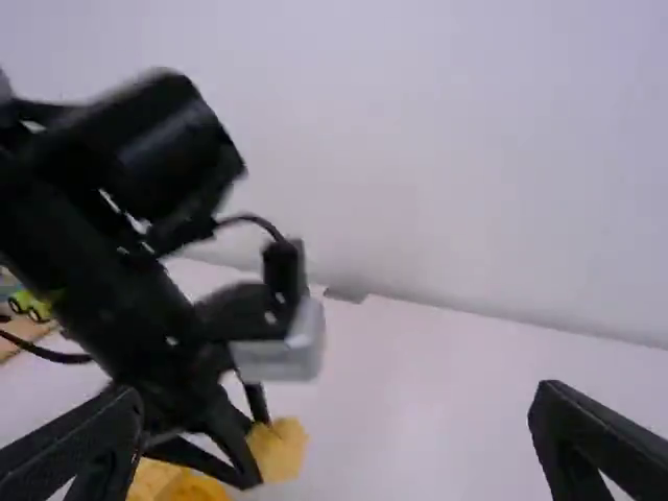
[request] Find out if the surface at x=423, y=144 is farther than 72 cm from the camera
True or false?
[reply] False.
[request] Which of the surface at x=574, y=392 and the surface at x=515, y=112 is at the front, depth-wise?
[reply] The surface at x=574, y=392.
[request] Quick one: depth of the surface at x=368, y=232?
[reply] 63.3 cm.
